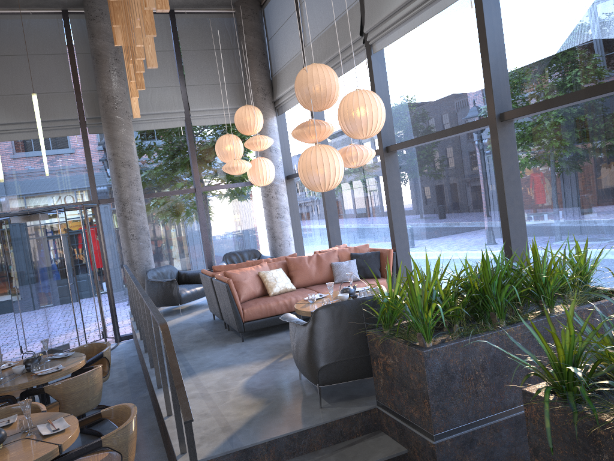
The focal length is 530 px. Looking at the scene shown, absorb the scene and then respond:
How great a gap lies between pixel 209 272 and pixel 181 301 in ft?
5.12

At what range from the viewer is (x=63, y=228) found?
27.9 ft

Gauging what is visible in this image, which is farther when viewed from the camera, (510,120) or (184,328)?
(184,328)

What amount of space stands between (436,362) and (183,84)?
8273 millimetres

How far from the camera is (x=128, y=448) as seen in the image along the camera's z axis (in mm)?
3529

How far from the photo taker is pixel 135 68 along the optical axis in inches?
250

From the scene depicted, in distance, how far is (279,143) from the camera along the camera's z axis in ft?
33.3

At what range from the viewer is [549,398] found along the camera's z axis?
83.2 inches

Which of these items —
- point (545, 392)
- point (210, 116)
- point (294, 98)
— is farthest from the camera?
point (210, 116)

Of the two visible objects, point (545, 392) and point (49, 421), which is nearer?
point (545, 392)

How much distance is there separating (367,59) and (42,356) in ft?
17.0

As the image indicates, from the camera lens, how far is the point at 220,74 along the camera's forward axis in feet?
33.5

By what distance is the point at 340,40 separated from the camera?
288 inches

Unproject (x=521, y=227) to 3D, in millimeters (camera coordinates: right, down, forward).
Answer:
(1977, -30, 4905)

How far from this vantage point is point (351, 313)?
3.84 meters

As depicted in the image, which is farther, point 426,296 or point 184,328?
point 184,328

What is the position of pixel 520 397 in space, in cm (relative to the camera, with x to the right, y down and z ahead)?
(134, 105, 333)

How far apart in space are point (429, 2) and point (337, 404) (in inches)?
159

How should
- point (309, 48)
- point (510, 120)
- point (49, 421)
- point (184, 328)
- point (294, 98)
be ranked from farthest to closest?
1. point (294, 98)
2. point (309, 48)
3. point (184, 328)
4. point (510, 120)
5. point (49, 421)

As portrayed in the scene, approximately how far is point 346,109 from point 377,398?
2668 mm

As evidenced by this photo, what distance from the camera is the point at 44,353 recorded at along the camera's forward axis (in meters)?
9.03

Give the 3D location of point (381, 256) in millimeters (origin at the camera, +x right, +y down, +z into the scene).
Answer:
(969, 339, 6901)

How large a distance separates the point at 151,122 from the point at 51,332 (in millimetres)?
4069
